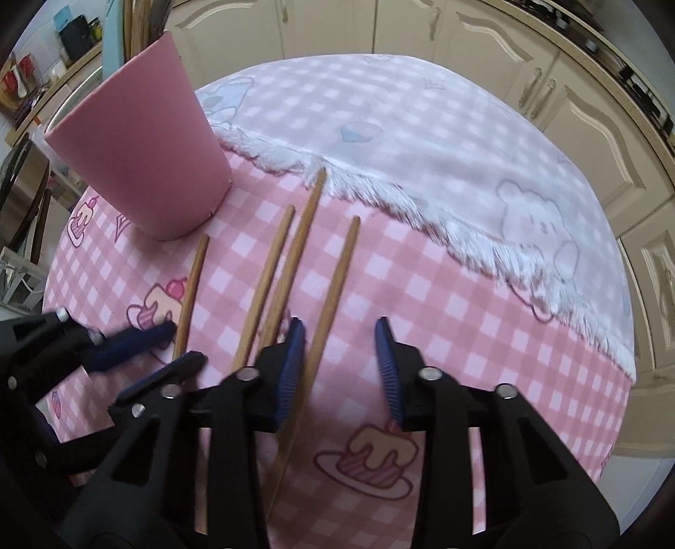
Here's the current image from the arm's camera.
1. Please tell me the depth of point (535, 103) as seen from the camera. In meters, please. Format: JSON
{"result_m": 0.432}
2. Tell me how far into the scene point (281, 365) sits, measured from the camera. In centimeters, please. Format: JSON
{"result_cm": 8.4}
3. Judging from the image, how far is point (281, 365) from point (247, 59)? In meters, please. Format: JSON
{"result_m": 1.145}
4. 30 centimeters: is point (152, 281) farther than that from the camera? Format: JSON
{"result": false}
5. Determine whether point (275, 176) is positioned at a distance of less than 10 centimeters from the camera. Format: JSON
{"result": false}
